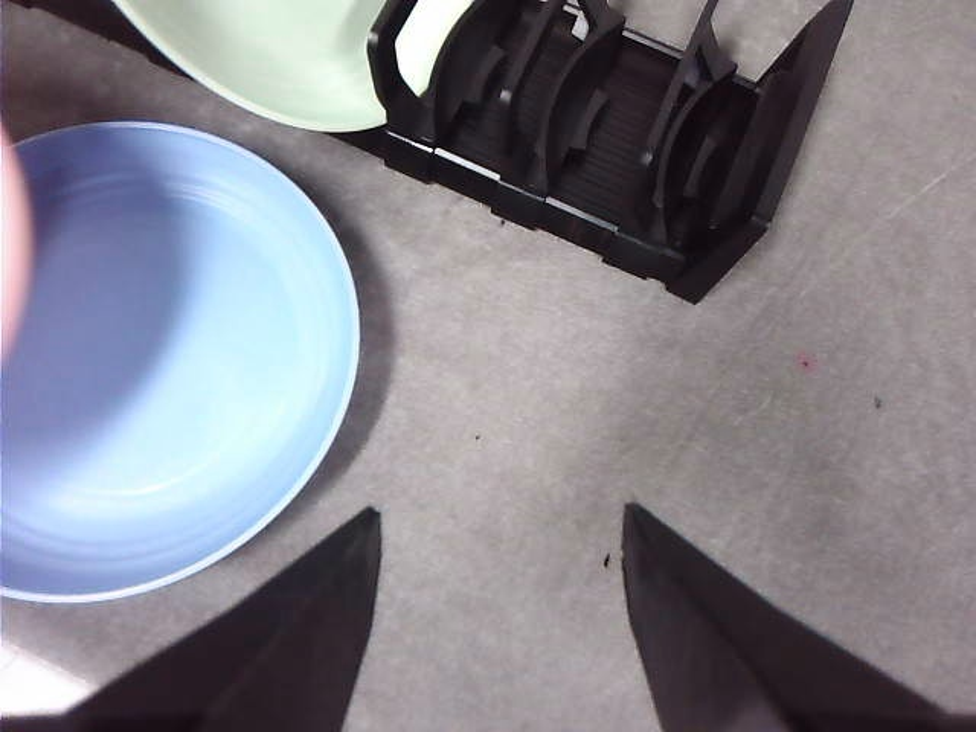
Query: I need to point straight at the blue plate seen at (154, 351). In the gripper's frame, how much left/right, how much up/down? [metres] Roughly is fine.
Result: Left: 0.15 m, down: 0.03 m.
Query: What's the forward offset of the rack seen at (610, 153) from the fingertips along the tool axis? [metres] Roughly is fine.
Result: 0.25 m.
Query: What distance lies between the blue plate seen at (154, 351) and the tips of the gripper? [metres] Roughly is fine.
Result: 0.23 m.
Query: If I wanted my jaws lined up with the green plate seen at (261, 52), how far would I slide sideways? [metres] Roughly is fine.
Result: Left: 0.10 m.
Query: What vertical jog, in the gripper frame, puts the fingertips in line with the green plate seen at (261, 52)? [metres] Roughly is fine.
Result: Up: 0.09 m.
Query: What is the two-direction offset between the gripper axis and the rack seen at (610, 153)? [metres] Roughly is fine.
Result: Right: 0.05 m, up: 0.05 m.
